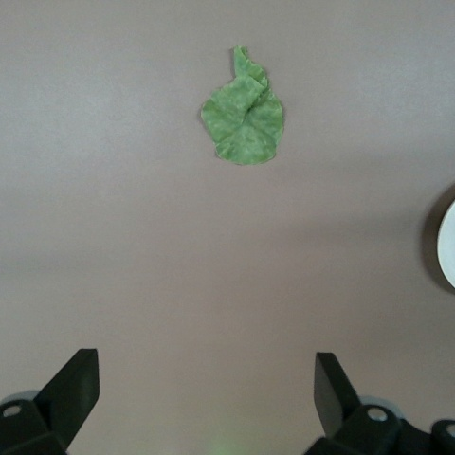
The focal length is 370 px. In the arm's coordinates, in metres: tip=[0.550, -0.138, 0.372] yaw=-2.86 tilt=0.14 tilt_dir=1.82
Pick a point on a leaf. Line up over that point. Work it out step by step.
Leaf: at (241, 116)
Where the gripper would land: (224, 216)
Error right in the image: about 0.026 m
Error up in the image: about 0.137 m
Image right, in the arm's axes = (cos(yaw), sin(yaw)) = (cos(-2.86), sin(-2.86)) = (-0.961, -0.278)
Image up, in the arm's axes = (-sin(yaw), cos(yaw)) = (0.278, -0.961)
Move = error right * image right + error up * image up = 0.026 * (-0.961, -0.278) + 0.137 * (0.278, -0.961) = (0.013, -0.139) m
Target = tip + move = (0.550, -0.138) + (0.013, -0.139) = (0.563, -0.277) m
Distance to move = sqrt(0.013^2 + (-0.139)^2) = 0.140 m
Lined up to begin with (within 0.02 m)? 0.140 >= 0.02, so no
